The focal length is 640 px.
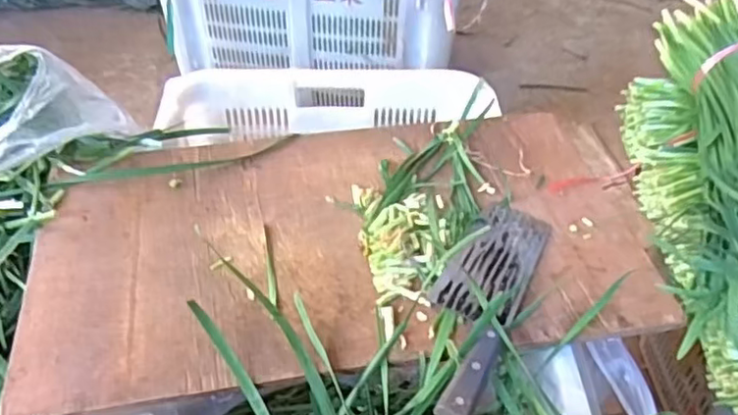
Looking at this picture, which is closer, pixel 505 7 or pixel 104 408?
pixel 104 408

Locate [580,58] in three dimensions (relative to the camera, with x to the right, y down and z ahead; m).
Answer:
(0.561, -0.395, 1.738)

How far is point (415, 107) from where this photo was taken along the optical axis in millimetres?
1006

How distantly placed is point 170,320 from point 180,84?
45.5cm

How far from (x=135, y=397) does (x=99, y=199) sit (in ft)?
0.911

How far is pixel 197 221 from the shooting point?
2.341 ft

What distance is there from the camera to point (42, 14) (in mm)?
1924

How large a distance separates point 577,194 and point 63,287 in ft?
1.905

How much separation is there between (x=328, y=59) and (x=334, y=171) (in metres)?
0.679

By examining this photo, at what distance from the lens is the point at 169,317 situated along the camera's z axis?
612 millimetres

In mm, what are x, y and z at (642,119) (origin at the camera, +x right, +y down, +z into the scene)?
(333, -107, 797)

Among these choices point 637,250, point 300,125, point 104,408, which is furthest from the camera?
point 300,125

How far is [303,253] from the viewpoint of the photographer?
2.227ft

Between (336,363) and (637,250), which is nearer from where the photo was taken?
(336,363)

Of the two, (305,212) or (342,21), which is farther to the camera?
(342,21)

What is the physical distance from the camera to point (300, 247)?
0.685 metres

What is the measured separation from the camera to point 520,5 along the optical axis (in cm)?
199.7

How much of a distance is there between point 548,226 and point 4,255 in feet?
1.975

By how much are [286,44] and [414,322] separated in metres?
0.940

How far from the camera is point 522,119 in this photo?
2.883ft

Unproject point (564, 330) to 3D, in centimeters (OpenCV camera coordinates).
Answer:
(18.8, 11.8, 61.7)

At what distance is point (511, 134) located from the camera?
0.843 metres

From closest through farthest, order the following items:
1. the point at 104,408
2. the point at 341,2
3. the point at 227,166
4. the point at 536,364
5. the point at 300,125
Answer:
the point at 104,408, the point at 536,364, the point at 227,166, the point at 300,125, the point at 341,2
